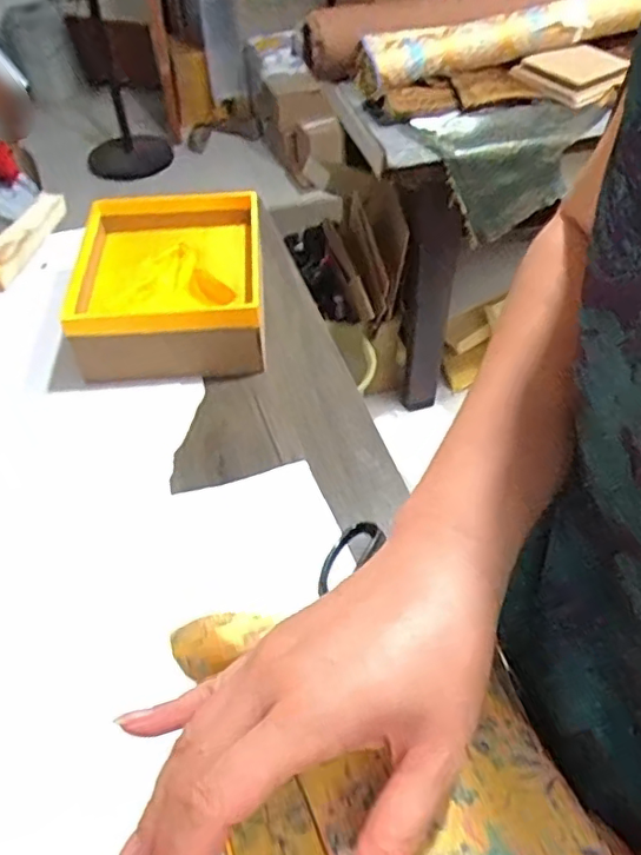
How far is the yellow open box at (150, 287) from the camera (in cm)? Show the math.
Opposite edges: (63, 298), (262, 297)
Actual size ~ 24.0 cm
Apparent size = sqrt((262 - 63)**2 + (298 - 297)**2) = 199 px
Focal length ~ 660 px
Distance = focal length * actual size / apparent size = 660 * 24.0 / 199 = 79.6 cm
